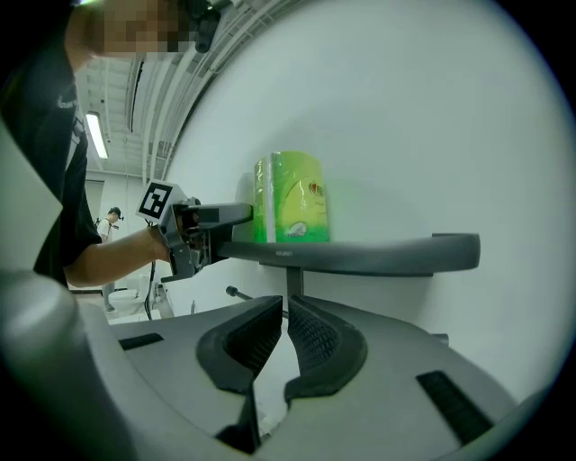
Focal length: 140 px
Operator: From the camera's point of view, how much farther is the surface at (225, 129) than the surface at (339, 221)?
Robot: 240 millimeters.
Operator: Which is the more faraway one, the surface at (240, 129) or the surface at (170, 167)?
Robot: The surface at (170, 167).
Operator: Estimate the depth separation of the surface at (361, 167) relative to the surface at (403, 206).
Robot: 29 millimeters.
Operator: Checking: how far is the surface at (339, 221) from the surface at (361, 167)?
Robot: 80 millimeters.
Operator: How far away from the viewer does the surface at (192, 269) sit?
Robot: 177 millimeters.
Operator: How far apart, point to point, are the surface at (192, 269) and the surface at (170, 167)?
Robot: 2691 millimeters.
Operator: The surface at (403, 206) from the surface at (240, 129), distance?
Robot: 451 millimeters.
